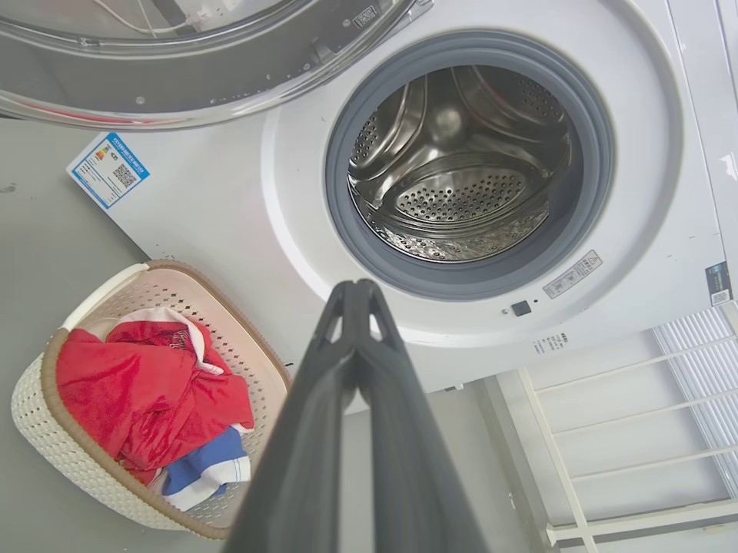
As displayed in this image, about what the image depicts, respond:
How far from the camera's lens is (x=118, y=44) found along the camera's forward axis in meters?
0.24

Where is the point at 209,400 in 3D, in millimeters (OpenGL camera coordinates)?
(-210, -163, -496)

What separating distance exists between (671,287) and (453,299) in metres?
0.28

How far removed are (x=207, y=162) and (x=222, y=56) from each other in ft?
0.77

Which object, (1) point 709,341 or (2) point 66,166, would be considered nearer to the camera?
(2) point 66,166

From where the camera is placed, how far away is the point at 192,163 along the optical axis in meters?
0.48

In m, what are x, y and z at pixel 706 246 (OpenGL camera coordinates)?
(0.409, 0.036, -0.440)

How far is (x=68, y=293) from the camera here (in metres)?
0.49

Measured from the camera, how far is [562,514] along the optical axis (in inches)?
66.56

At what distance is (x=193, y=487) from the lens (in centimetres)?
45.2

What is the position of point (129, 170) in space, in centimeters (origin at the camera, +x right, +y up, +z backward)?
(-32.7, 14.5, -50.5)

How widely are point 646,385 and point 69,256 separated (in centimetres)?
199.2

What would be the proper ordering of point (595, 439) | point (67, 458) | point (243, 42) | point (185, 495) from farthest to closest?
point (595, 439) > point (185, 495) > point (67, 458) > point (243, 42)

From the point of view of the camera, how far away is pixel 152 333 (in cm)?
52.1

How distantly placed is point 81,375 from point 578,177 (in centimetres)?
58.7

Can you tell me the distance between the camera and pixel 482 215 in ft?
2.91

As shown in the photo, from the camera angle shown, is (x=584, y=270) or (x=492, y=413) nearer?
(x=584, y=270)

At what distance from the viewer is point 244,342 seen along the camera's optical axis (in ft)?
1.83

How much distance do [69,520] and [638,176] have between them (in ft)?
2.46

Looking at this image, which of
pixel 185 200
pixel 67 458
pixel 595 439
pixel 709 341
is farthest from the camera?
pixel 595 439

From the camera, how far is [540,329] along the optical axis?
54.8cm

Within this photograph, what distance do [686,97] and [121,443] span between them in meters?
0.67

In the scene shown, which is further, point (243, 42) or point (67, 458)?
point (67, 458)
